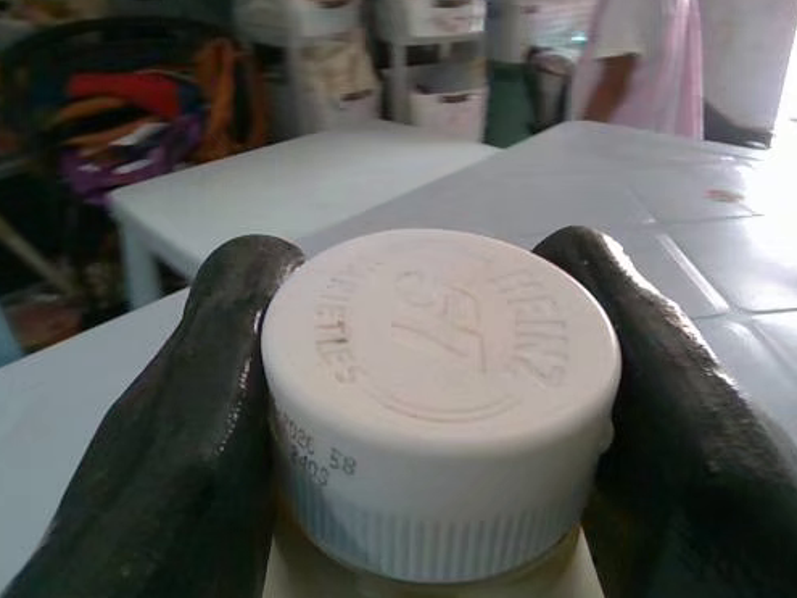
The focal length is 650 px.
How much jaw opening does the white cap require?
3.2 centimetres
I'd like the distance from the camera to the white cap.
6.2 centimetres
